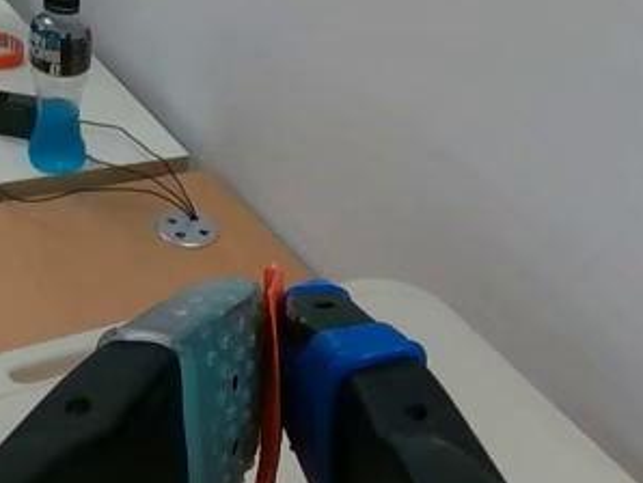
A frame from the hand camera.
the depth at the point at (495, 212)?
0.771 metres
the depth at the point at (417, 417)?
0.092 metres
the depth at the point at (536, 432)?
0.565 metres
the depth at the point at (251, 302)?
0.120 metres
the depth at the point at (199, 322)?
0.108 metres
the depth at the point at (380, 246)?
0.911 metres
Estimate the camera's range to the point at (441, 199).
0.822 metres
